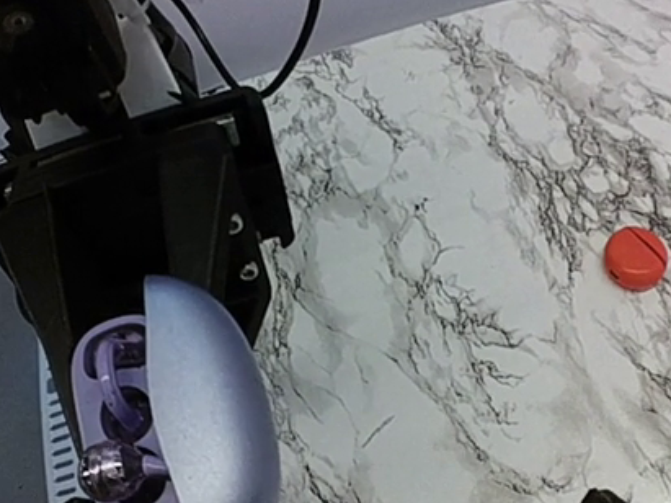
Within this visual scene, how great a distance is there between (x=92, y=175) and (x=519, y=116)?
42.9 centimetres

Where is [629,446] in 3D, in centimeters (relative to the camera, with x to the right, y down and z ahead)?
(18.6, 12.3, 30.9)

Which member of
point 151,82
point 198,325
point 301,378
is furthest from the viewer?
point 301,378

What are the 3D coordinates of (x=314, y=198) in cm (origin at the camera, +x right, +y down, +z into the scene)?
(-1.8, -4.5, 47.4)

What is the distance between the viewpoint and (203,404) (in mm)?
94

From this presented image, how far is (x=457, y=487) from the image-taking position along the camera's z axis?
0.32m

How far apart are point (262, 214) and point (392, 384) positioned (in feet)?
0.68

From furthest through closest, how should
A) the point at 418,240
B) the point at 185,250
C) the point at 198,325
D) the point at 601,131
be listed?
the point at 601,131 → the point at 418,240 → the point at 185,250 → the point at 198,325

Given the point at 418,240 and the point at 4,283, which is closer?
the point at 418,240

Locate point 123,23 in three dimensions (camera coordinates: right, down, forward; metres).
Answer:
(-0.060, -0.064, 0.143)

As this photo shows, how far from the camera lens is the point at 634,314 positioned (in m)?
0.36

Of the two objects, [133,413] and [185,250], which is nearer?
[133,413]

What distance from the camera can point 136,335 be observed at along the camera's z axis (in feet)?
0.41

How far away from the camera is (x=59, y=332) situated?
0.13 metres

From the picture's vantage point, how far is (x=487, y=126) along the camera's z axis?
1.605ft

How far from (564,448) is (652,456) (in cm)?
6.0

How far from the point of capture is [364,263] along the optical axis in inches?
16.80

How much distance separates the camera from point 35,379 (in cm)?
41.8

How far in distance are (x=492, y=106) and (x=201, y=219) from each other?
16.70 inches

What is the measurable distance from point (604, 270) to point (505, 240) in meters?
0.08

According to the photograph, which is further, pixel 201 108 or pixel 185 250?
pixel 201 108

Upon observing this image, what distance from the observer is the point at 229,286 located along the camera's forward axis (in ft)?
0.55

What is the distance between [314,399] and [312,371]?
2.1cm
